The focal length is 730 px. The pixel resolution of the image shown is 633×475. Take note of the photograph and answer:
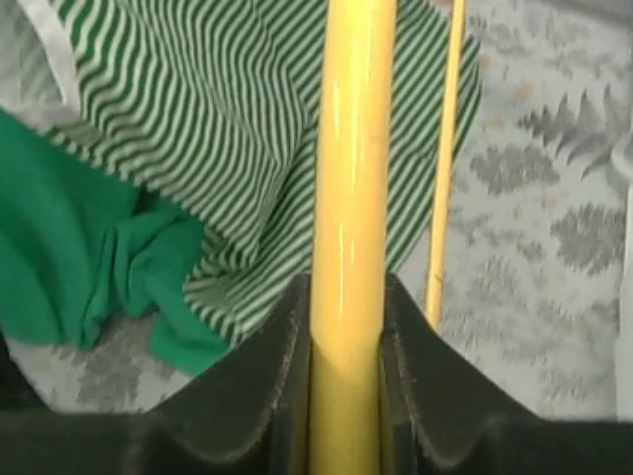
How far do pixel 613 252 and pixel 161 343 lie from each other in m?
0.358

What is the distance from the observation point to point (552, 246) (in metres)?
0.555

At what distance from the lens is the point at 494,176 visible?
1.987 feet

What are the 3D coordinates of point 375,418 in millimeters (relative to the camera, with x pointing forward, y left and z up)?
(102, -8, -25)

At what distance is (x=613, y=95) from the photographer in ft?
2.015

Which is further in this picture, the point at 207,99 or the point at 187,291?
the point at 187,291

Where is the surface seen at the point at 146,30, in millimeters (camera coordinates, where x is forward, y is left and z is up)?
(407, 95, 116)

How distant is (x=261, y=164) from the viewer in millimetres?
498

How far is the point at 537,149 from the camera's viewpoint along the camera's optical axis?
0.607 metres

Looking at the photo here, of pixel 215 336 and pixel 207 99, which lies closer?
pixel 207 99

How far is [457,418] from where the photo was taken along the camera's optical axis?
7.8 centimetres

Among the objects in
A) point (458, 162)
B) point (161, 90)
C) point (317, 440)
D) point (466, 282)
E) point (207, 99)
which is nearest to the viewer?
point (317, 440)

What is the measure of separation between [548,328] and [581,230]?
88 millimetres

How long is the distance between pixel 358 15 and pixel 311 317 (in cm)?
4.7

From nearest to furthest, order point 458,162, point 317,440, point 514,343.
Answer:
point 317,440 → point 514,343 → point 458,162

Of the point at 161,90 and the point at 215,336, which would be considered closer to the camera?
the point at 161,90

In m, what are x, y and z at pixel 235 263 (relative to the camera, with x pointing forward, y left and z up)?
(0.540, 0.058, -0.018)

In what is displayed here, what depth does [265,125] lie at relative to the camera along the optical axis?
529mm

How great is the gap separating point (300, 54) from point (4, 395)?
357mm

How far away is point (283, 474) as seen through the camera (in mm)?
75

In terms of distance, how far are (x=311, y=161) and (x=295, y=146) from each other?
0.031 m

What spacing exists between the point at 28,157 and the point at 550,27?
47.6 centimetres

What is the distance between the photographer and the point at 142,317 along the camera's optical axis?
62.9 centimetres
